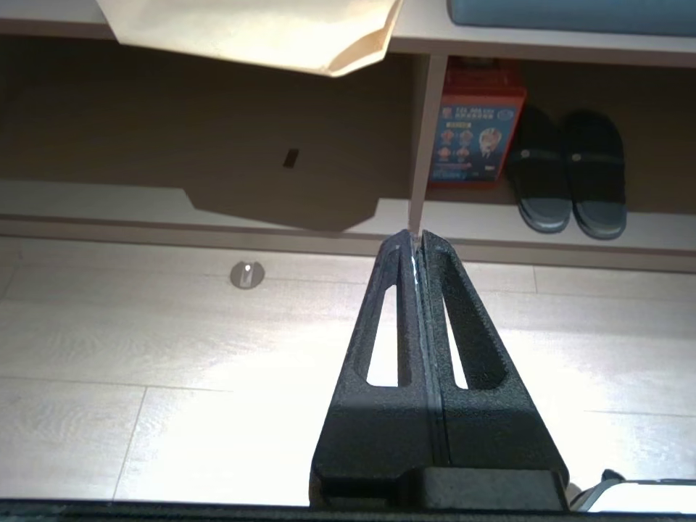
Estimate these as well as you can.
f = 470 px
From where this photo was taken, how far away is point x=635, y=166?
[1] 58 cm
[2] 83 cm
[2] 83 cm
Point x=146, y=166 is how far from the camera?
[1] 61 cm
[2] 122 cm
[3] 86 cm
[3] 86 cm
From this vantage point, how far off is point x=254, y=96?
[1] 157 cm
[2] 93 cm
[2] 93 cm
Give me the depth of point x=162, y=208.
[1] 372 cm
[2] 38 cm
[3] 81 cm
[4] 174 cm
[3] 81 cm
Give me the range from the camera to point x=285, y=254.
[1] 55 cm
[2] 84 cm
[2] 84 cm
